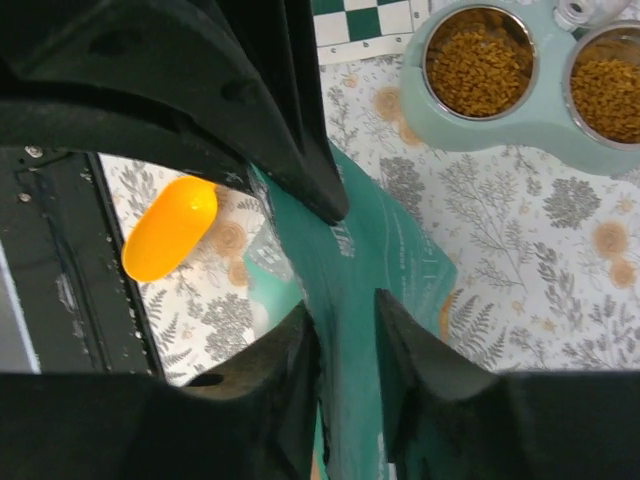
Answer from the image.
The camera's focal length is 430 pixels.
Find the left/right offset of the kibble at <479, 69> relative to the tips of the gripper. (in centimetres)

right by 13.3 cm

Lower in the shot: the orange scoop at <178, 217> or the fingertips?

the fingertips

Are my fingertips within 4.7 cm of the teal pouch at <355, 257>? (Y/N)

Y

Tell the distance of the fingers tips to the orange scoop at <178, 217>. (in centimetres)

about 36.6 cm

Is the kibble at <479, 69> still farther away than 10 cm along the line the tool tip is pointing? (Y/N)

Y

